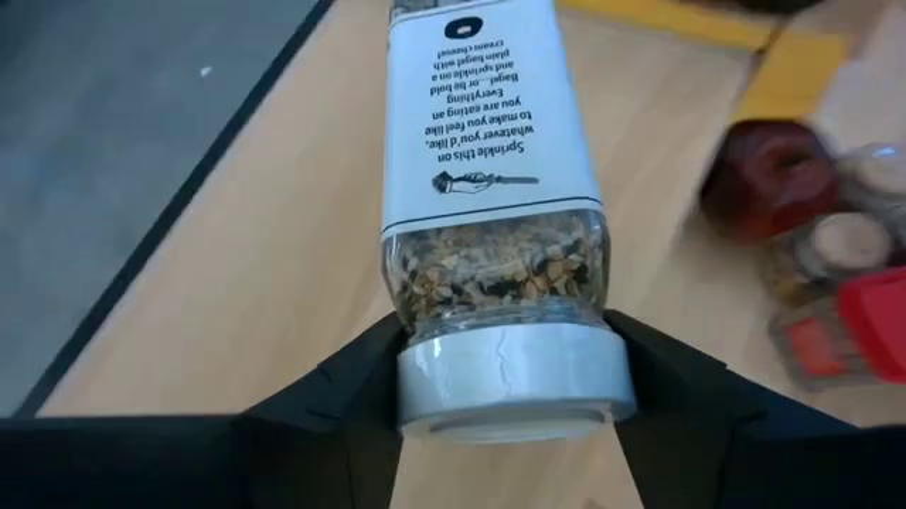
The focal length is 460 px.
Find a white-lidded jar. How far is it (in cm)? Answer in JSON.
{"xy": [514, 366], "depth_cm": 7.4}
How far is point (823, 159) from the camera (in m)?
0.235
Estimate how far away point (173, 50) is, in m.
1.690
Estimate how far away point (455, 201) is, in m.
0.090
